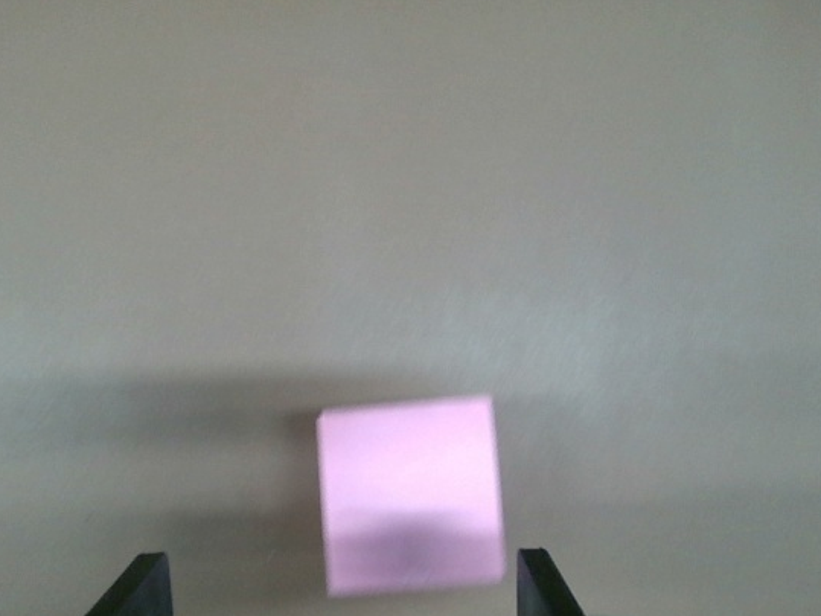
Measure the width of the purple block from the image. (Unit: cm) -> 6.0 cm.
